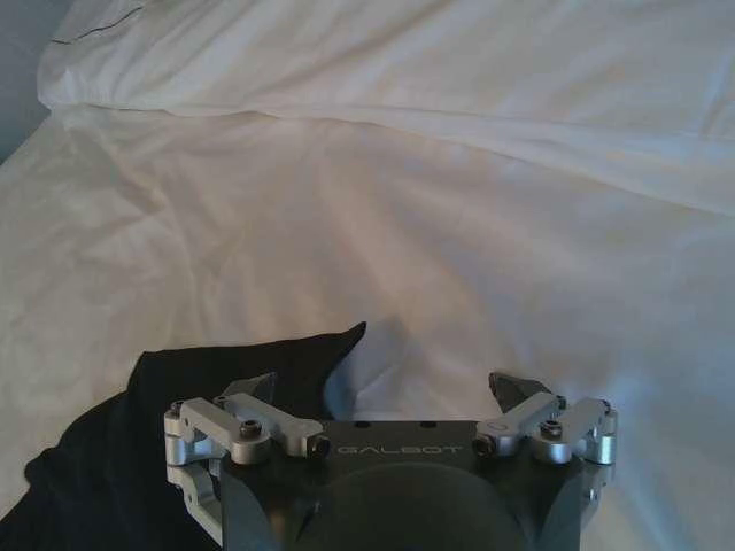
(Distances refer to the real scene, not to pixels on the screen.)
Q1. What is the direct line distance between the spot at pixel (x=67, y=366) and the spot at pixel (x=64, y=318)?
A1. approx 2.9 in

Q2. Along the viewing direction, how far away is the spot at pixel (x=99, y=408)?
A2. I'd say 15.1 in.

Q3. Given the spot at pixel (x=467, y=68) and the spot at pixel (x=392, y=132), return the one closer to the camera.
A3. The spot at pixel (x=467, y=68) is nearer the lens.

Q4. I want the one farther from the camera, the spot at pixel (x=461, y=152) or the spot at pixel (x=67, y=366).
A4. The spot at pixel (x=67, y=366) is the more distant one.

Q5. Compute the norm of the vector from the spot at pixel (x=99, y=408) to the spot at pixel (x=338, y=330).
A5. It comes to 9.7 in.

